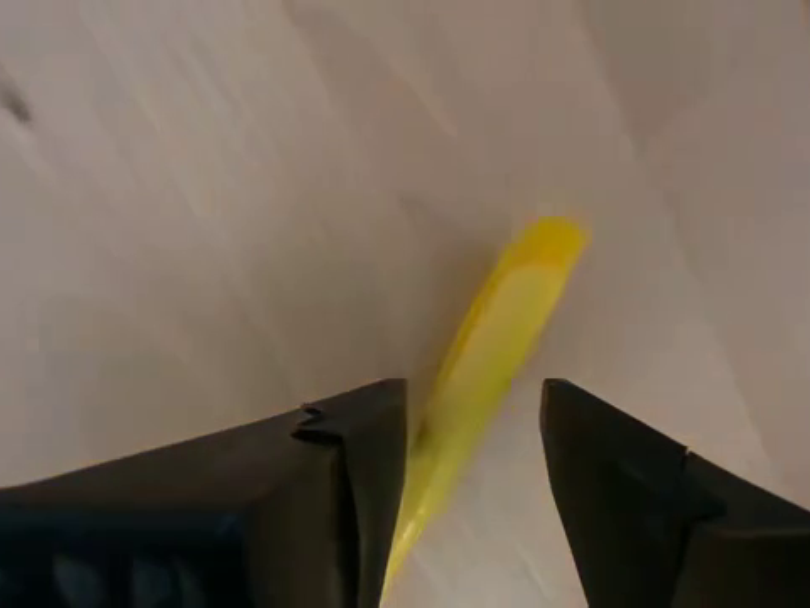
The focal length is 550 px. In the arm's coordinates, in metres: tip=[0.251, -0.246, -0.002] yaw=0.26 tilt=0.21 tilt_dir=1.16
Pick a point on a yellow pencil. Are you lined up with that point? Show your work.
Yellow pencil: at (491, 358)
Going straight down, the gripper lands at: (458, 404)
Gap right in the image ≈ 0.007 m
Gap up in the image ≈ 0.010 m
Image right, in the arm's axes = (cos(yaw), sin(yaw)) = (cos(0.26), sin(0.26)) = (0.966, 0.257)
Image up, in the arm's axes = (-sin(yaw), cos(yaw)) = (-0.257, 0.966)
Move = gap right * image right + gap up * image up = 0.007 * (0.966, 0.257) + 0.010 * (-0.257, 0.966) = (0.004, 0.011) m
New position = tip + move = (0.251, -0.246) + (0.004, 0.011) = (0.255, -0.235) m
Length of the move = sqrt(0.004^2 + 0.011^2) = 0.012 m
Lined up (within 0.02 m)? 0.012 < 0.02, so yes
